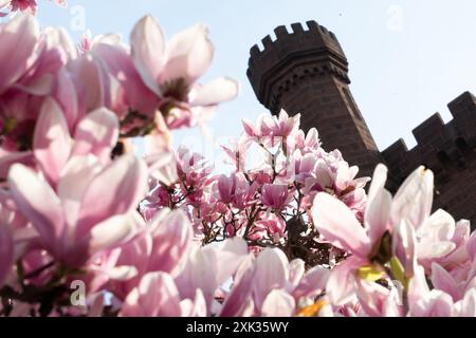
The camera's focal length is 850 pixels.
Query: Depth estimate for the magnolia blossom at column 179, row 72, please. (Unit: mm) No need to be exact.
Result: 854 mm
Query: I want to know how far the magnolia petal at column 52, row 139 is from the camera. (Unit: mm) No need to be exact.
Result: 778 mm
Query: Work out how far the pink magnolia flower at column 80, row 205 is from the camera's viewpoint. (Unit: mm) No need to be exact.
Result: 749 mm
